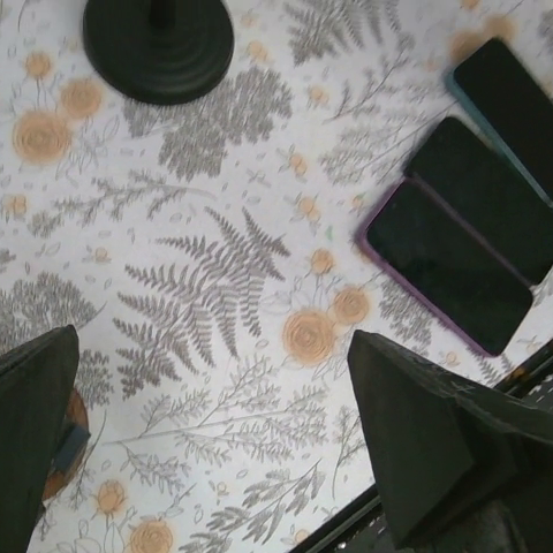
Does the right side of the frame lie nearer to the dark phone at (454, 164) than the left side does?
yes

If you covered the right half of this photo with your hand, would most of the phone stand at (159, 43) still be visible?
yes

